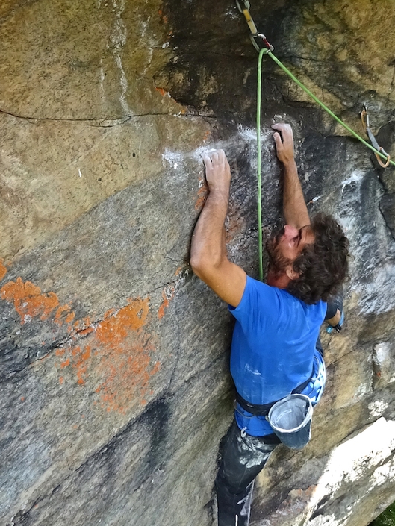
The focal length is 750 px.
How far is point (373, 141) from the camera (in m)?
3.759
